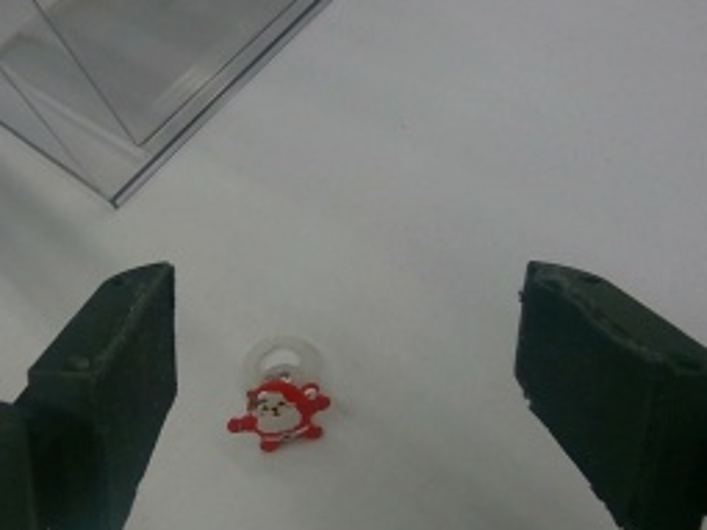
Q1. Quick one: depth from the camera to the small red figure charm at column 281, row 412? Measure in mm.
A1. About 161 mm

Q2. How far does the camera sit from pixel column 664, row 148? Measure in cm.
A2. About 20.3 cm

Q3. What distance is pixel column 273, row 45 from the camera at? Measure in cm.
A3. About 26.7 cm

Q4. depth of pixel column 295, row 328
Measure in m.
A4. About 0.192 m

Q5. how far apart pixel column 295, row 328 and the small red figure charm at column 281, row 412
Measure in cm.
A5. About 3.7 cm

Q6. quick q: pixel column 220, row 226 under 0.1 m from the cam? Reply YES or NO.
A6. NO

